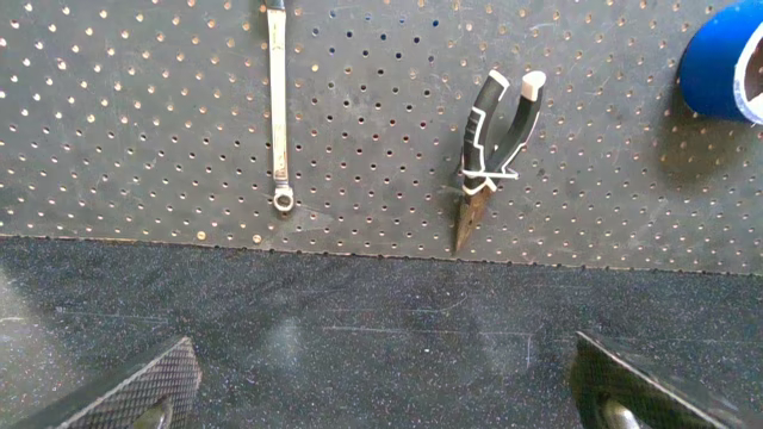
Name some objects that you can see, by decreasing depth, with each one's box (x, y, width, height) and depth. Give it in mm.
- metal wrench: [265, 0, 29, 213]; 354 mm
- black pliers: [455, 70, 91, 181]; 309 mm

